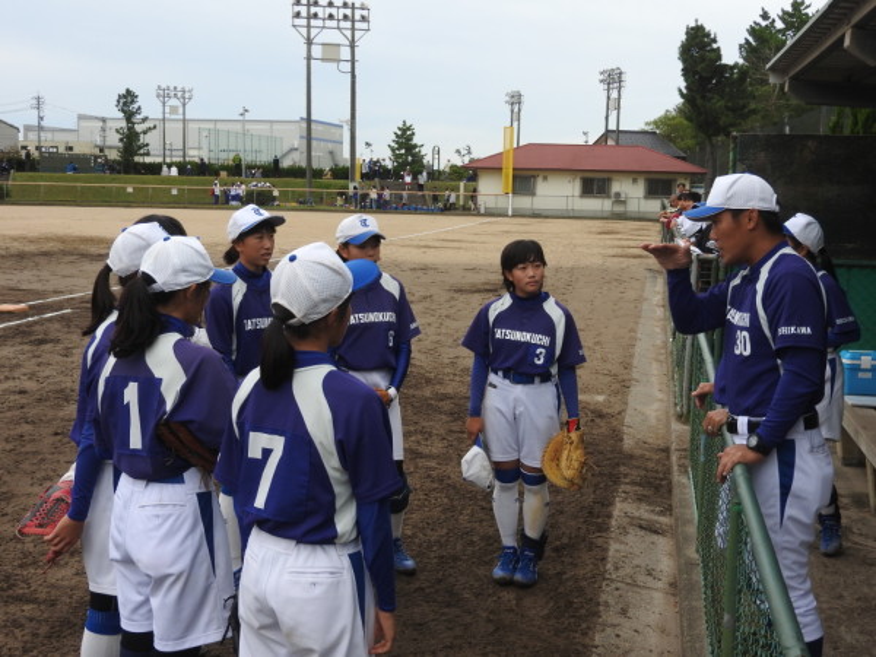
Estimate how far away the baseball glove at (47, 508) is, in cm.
345.0
